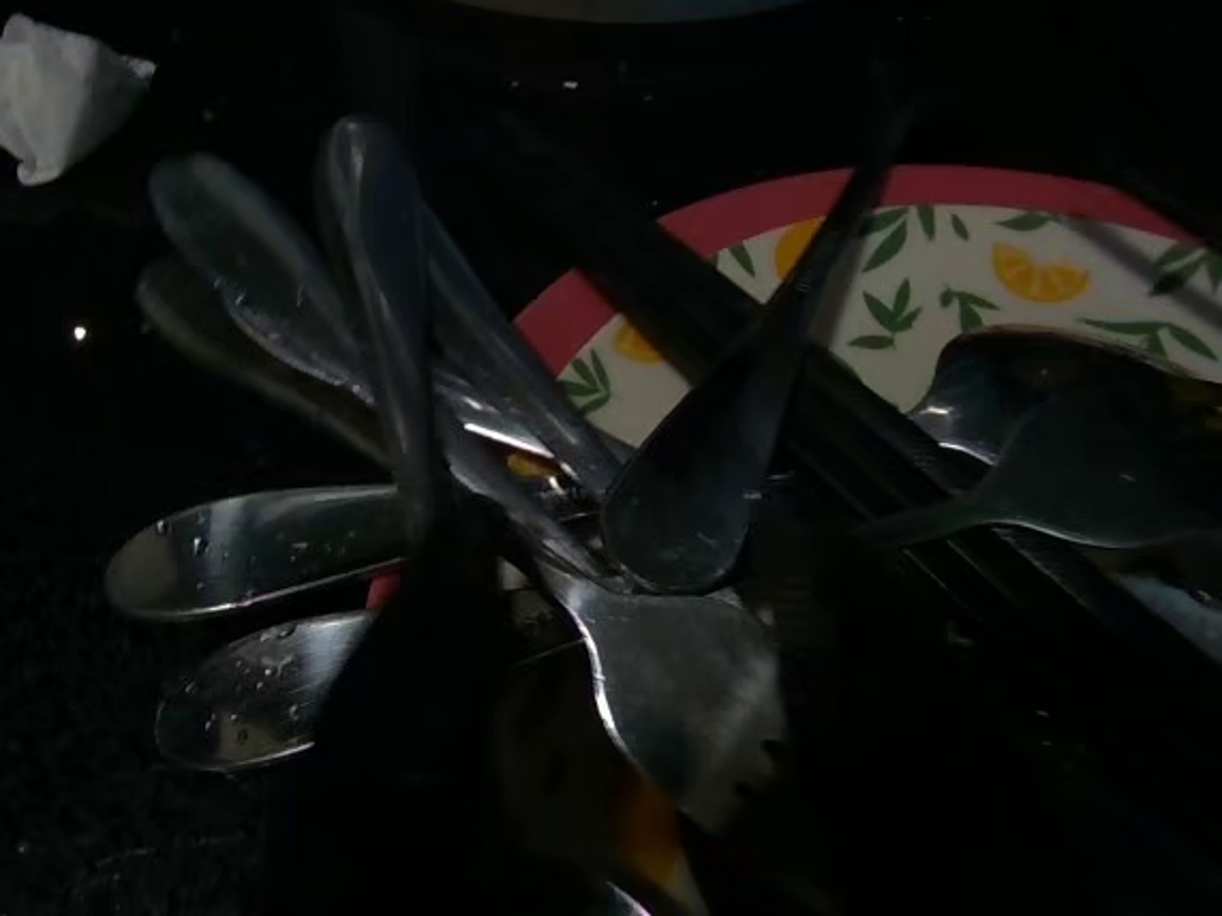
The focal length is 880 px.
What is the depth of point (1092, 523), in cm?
10.5
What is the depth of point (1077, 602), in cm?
10.8
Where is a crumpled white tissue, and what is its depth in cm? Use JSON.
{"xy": [11, 90], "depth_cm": 22.7}
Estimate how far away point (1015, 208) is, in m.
0.190
